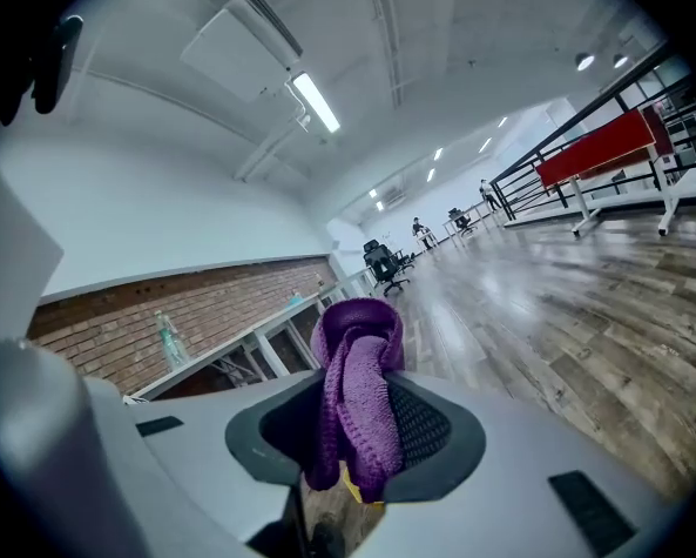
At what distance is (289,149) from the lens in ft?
8.748

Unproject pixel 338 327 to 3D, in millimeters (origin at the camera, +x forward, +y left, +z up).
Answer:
(107, 6, -30)

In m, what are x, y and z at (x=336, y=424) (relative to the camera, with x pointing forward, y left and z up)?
(0.073, 0.006, -0.072)

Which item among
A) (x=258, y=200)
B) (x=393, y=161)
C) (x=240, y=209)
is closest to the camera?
(x=240, y=209)

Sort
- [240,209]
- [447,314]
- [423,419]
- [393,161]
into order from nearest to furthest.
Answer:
[423,419], [447,314], [240,209], [393,161]

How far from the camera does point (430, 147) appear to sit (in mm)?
2917

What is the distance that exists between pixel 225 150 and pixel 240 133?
324mm

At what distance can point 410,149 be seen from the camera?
302.7 centimetres

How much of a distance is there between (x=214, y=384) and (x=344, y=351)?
4.803 feet

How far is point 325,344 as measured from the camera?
0.100 m

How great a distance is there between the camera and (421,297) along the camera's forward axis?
229.8 centimetres

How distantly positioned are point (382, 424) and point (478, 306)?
1.575 metres

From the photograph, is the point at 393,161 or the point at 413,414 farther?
the point at 393,161

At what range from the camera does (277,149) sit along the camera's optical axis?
2070 mm

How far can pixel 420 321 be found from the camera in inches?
64.89

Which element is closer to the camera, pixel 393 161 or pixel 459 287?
pixel 459 287

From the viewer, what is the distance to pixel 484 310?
3.684 ft

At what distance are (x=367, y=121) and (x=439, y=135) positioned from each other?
4.917ft

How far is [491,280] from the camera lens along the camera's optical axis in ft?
4.840

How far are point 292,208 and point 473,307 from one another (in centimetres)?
335.9

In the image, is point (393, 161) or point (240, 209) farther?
point (393, 161)

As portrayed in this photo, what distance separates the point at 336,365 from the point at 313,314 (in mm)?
2438

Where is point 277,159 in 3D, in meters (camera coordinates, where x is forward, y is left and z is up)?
(2.627, 1.214, 2.054)
